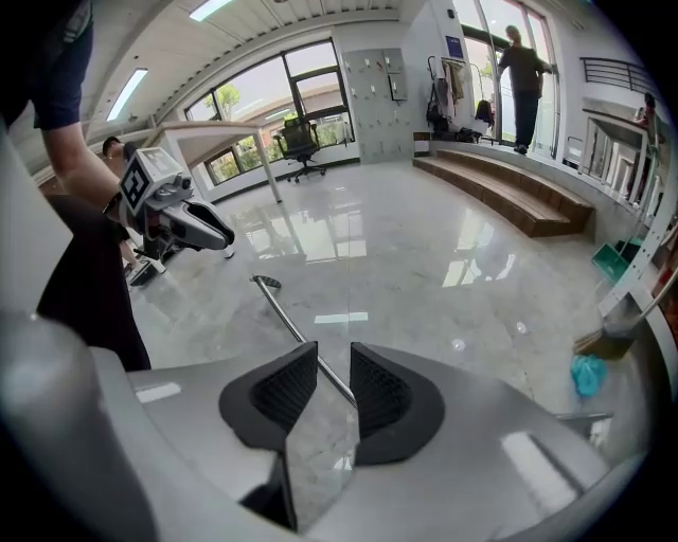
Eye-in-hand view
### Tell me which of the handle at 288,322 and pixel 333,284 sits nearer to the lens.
I'd say the handle at 288,322.

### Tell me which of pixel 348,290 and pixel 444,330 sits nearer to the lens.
I'd say pixel 444,330.

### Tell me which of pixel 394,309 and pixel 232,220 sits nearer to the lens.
I'd say pixel 394,309.

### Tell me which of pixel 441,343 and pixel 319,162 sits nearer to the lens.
I'd say pixel 441,343.

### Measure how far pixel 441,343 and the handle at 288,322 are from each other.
Looks like 0.340 m.

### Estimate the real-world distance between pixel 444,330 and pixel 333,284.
Straight line: 0.328 m.

